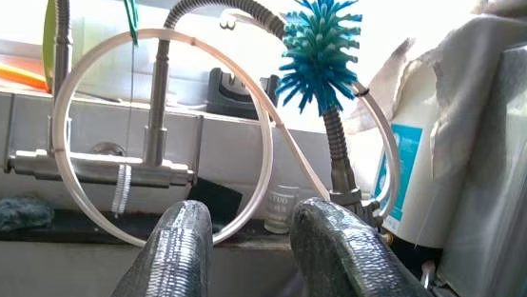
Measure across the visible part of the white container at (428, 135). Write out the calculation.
Physical span ≈ 17.6 cm
Edges: (420, 244), (434, 74)
Apparent span = √((434 − 420)² + (244 − 74)²) = 171 px
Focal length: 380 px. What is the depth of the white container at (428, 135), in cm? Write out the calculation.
Depth = focal length × physical span ÷ apparent span = 380 × 17.6 ÷ 171 = 39.1 cm
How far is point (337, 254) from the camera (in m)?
0.072
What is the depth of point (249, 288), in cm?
45.4
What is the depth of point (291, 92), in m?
0.272
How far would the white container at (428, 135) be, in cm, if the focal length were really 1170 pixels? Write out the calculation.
Depth = focal length × physical span ÷ apparent span = 1170 × 17.6 ÷ 171 = 120.4 cm
